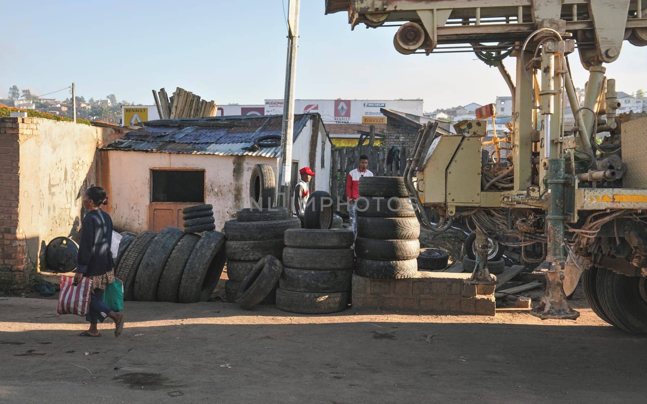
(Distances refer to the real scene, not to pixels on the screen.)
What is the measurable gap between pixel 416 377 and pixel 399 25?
12.5ft

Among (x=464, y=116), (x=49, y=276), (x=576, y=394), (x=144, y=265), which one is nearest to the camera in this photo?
(x=576, y=394)

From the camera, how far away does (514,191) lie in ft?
19.2

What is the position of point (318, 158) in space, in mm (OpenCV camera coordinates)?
(-176, -1398, 18078)

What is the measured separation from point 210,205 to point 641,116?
21.2 feet

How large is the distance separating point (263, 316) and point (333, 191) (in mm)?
13042

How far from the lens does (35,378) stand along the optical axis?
447cm

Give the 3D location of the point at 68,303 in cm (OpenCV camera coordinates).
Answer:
(-261, 104, 577)

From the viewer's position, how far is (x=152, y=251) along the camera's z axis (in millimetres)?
8055

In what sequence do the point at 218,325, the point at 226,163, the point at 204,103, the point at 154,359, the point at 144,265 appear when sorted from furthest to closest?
the point at 204,103 > the point at 226,163 > the point at 144,265 > the point at 218,325 > the point at 154,359

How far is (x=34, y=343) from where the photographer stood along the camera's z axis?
5.62 m

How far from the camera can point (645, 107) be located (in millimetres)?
8609

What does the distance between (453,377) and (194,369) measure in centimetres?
223

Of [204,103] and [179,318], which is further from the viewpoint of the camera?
[204,103]

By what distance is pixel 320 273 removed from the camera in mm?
7531

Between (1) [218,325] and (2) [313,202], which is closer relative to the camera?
(1) [218,325]

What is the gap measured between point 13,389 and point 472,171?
16.5 ft

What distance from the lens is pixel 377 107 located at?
162ft

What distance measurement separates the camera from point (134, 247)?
26.8ft

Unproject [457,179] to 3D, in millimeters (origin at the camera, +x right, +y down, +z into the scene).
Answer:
(1581, -265, 6629)

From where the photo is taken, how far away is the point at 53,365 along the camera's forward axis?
191 inches

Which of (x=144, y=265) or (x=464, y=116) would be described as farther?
(x=464, y=116)

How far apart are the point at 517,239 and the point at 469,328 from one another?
23.8 feet
